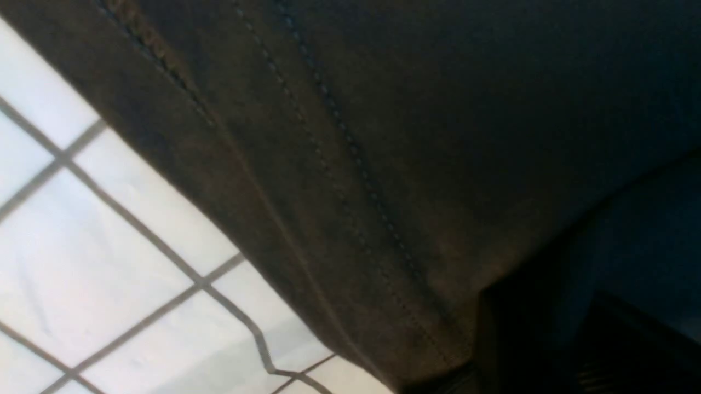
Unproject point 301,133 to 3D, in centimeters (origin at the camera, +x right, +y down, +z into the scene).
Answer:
(-1.0, -1.3, 9.4)

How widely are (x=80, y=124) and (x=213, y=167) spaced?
0.03 m

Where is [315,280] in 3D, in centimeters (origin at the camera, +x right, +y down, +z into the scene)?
(-0.8, 1.7, 10.5)

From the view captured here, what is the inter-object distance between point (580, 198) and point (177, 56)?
0.08m

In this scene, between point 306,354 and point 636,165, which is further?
point 306,354

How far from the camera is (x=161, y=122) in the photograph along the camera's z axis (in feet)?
0.30

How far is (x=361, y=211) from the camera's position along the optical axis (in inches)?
3.91

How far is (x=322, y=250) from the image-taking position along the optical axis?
0.334ft

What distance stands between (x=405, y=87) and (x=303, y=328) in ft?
0.21

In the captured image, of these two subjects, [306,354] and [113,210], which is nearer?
[113,210]

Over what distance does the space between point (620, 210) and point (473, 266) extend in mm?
32

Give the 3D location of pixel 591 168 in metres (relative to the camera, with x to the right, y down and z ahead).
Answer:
(0.048, -0.007, 0.099)

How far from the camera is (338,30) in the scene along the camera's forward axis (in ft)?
0.29

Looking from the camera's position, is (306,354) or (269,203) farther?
(306,354)

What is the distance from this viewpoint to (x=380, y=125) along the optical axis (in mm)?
94

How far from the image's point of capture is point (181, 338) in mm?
121

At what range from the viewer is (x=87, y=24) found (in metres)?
0.09

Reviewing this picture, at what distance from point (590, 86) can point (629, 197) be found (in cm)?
2.6

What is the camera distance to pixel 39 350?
0.400ft

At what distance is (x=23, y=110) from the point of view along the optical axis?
0.09m

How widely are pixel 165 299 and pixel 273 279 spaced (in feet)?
0.09
